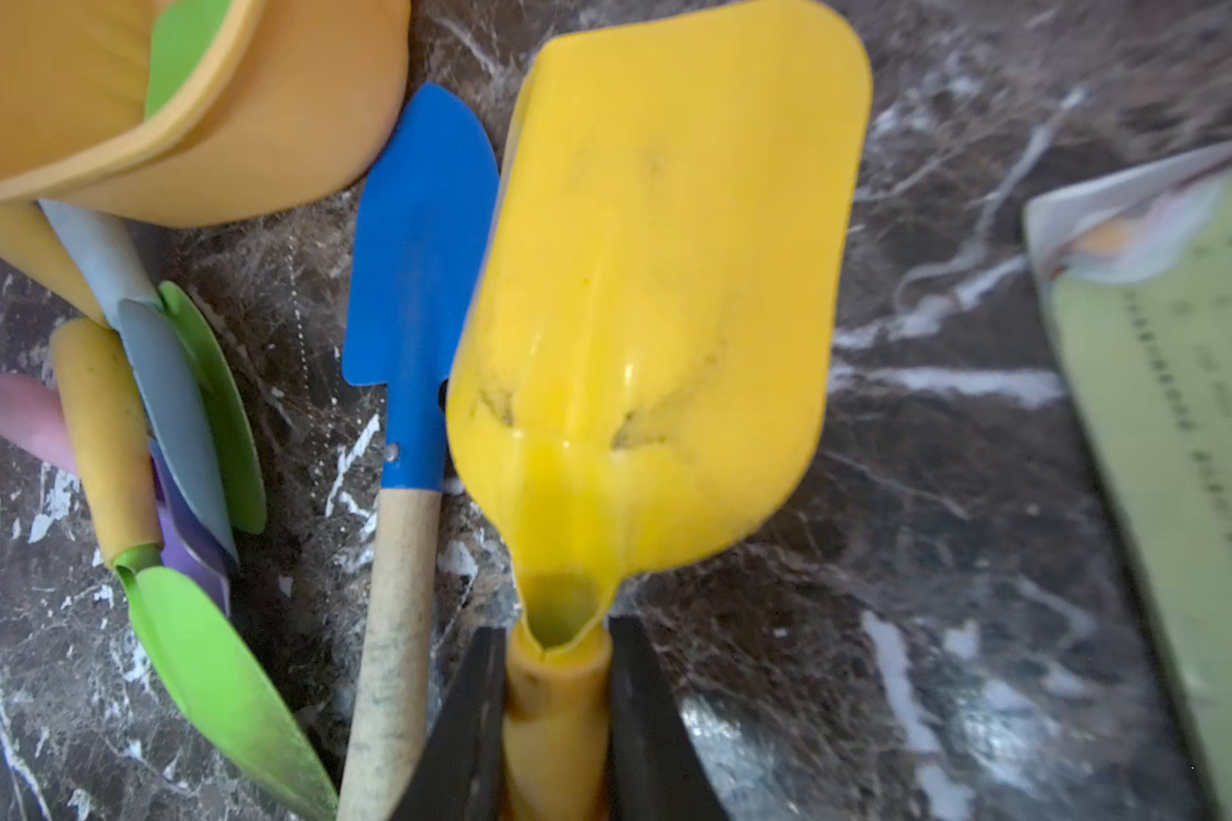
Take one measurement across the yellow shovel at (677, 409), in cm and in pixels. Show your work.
Real size: about 5.9 cm
Opposite edges: (451, 376), (819, 431)
Size in pixels = sqrt((819 - 451)^2 + (431 - 376)^2) = 372 px
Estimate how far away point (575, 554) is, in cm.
7.7
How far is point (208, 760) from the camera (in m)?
0.191
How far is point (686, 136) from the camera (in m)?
0.085
